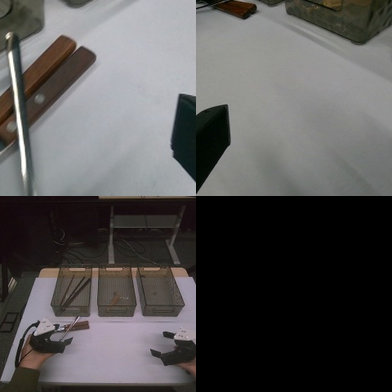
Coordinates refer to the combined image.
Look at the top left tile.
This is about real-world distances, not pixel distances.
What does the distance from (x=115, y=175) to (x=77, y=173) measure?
0.023 meters

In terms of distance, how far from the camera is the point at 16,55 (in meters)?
0.177

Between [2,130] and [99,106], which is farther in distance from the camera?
[99,106]

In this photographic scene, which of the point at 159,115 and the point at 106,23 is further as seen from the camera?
the point at 106,23

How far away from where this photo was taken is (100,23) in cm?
24.0

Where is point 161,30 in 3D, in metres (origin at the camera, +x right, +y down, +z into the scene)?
(0.056, -0.062, 0.244)

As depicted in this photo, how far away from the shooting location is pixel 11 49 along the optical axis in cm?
17.7

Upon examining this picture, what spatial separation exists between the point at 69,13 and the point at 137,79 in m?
0.094

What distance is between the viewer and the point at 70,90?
0.191 m

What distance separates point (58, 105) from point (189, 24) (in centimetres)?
15.2

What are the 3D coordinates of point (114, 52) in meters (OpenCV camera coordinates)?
(0.013, -0.038, 0.220)

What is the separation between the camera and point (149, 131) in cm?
18.0

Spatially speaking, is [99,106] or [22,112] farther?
[99,106]

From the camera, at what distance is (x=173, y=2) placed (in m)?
0.271

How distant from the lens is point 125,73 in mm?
208

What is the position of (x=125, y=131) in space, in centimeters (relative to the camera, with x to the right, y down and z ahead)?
(1.7, 2.2, 17.7)

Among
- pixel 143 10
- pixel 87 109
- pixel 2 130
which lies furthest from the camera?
pixel 143 10

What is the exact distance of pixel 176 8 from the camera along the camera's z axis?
266 mm

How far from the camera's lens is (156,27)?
0.245m

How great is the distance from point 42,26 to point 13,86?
77 mm

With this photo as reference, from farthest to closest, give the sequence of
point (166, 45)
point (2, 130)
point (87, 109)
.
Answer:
1. point (166, 45)
2. point (87, 109)
3. point (2, 130)

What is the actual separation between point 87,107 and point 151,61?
0.235 ft

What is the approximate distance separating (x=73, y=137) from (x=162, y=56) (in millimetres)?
107
